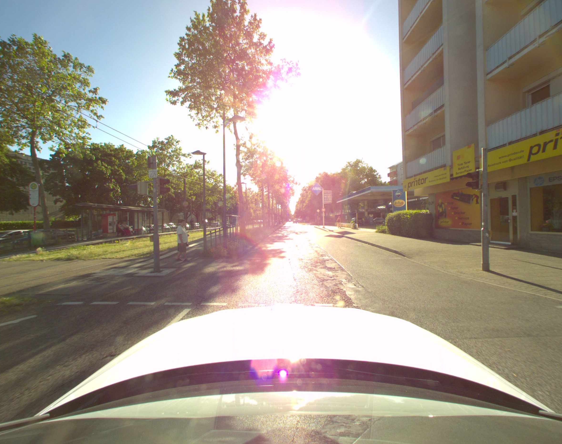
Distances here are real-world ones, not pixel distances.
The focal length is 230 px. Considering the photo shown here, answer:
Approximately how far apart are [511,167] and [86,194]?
5065 centimetres

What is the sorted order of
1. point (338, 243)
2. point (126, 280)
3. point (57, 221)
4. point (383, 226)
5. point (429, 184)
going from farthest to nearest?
1. point (57, 221)
2. point (383, 226)
3. point (338, 243)
4. point (429, 184)
5. point (126, 280)

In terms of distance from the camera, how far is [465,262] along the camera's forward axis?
754cm

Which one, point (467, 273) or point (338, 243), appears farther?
point (338, 243)

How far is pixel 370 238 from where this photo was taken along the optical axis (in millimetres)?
16115

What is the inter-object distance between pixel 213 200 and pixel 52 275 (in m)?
73.5

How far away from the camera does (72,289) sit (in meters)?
5.31

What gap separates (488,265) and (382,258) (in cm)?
310

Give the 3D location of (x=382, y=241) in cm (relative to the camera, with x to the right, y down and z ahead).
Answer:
(614, 113, 1371)

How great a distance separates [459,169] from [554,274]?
5.90 meters

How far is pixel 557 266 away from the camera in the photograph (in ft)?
20.9

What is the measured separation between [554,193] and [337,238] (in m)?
12.4

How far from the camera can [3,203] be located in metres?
29.6

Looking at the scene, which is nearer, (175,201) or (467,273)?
(467,273)

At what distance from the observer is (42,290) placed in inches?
205

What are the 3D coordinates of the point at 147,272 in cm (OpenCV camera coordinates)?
(-388, 146, 685)

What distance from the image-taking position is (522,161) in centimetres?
753

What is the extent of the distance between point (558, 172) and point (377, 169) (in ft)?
205

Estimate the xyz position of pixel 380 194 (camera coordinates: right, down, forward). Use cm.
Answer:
(1483, -404, 3361)

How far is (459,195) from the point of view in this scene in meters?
12.5

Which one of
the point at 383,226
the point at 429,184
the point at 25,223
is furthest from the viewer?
the point at 25,223

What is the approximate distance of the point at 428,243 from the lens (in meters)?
11.8

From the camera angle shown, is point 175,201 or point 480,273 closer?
point 480,273
